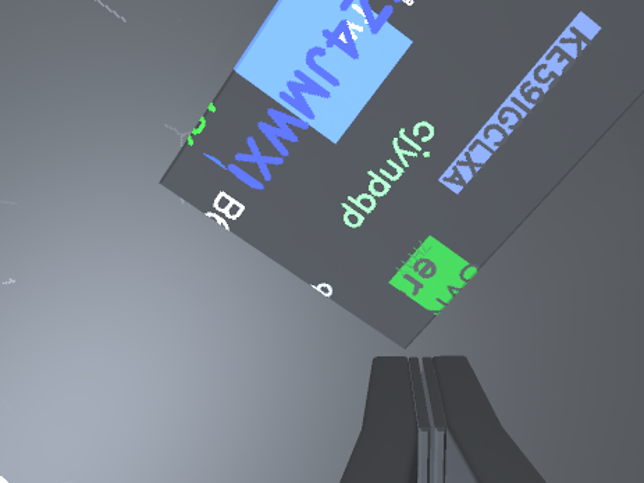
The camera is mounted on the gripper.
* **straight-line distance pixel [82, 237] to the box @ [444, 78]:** 5 in
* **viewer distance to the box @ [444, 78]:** 7 in
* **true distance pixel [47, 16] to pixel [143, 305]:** 4 in
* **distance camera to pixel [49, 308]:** 10 in
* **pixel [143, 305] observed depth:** 10 in
